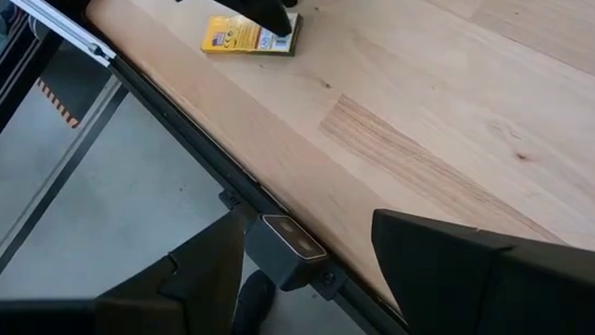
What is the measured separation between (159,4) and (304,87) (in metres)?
0.22

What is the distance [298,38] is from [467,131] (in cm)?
16.1

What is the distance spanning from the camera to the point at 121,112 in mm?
1587

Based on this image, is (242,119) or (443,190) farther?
(242,119)

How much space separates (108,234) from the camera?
147.2 cm

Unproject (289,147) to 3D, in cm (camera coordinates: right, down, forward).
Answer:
(-0.7, -1.6, 29.5)

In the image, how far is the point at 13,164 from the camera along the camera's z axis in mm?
1837

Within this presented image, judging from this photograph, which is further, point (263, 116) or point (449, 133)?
point (263, 116)

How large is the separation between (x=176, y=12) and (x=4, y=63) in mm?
275

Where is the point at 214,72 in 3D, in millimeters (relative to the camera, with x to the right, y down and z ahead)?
(-82, -94, 341)

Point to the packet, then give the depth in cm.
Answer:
[233, 36], 33.5 cm

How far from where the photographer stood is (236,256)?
93mm

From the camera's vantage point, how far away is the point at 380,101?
27.4 centimetres

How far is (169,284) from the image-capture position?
0.06 m

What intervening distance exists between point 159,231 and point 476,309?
4.765ft

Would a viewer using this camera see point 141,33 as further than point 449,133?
Yes

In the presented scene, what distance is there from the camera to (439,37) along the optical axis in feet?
0.87

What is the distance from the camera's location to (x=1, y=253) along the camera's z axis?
5.680 ft
